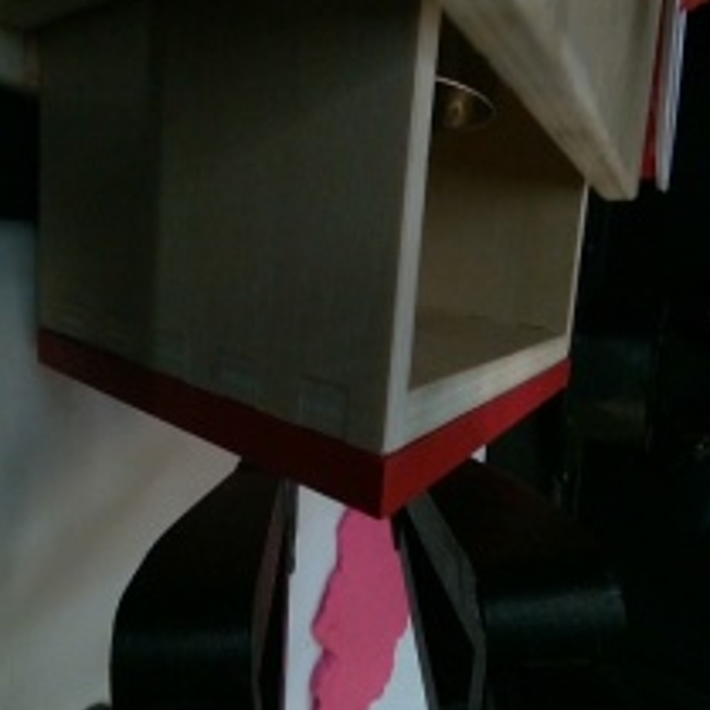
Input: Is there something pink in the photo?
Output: Yes, there is a pink shape near the bottom of the photo.
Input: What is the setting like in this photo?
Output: It is a dimly lit scene with a dark background on the right and a pale, blurry area at the lower left.
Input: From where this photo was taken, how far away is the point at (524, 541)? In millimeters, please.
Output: 81
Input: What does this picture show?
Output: A dim close-up shows an open-fronted wooden box with red trim along its bottom edge, with black gripper fingers below it and a pink shape on a white surface between them.
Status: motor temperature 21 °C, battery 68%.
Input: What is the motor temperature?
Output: 21 °C
